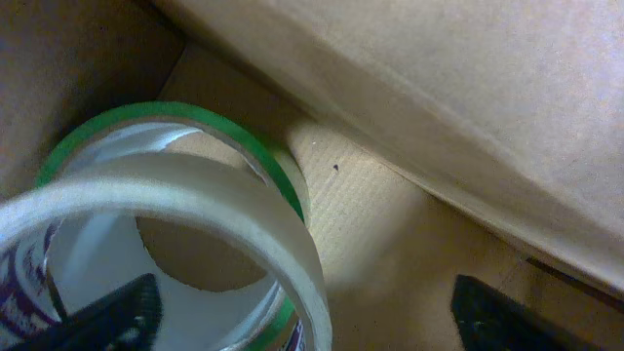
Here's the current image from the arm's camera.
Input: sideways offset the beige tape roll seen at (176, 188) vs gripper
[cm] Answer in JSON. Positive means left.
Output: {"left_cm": 2.6}
